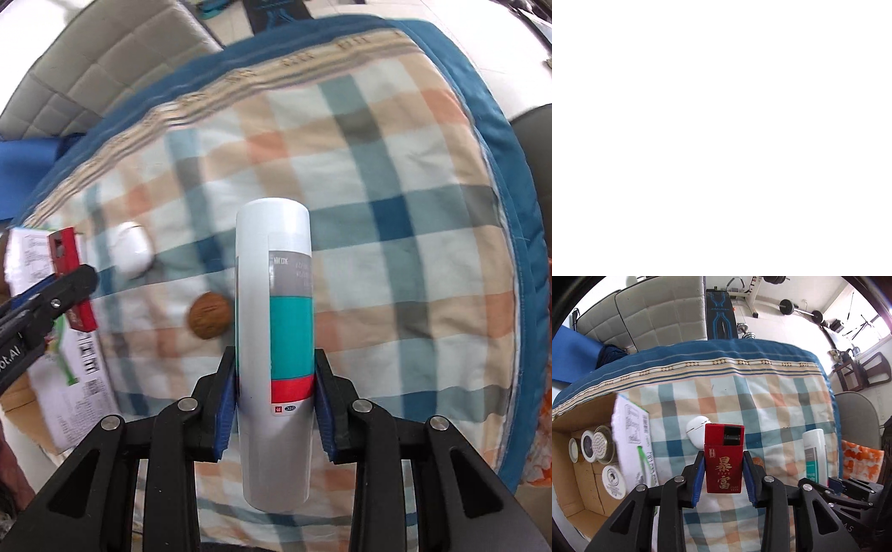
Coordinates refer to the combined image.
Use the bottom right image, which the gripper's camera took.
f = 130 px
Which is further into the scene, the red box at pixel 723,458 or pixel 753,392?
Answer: Pixel 753,392 sits farther back.
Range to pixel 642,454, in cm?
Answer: About 16.2cm from the camera.
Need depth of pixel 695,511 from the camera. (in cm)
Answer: Roughly 20.2cm.
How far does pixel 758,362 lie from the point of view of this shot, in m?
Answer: 0.256m from the camera.
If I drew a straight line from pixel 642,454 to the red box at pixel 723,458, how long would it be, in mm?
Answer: 131mm
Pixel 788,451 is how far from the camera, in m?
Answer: Somewhere near 0.237m.
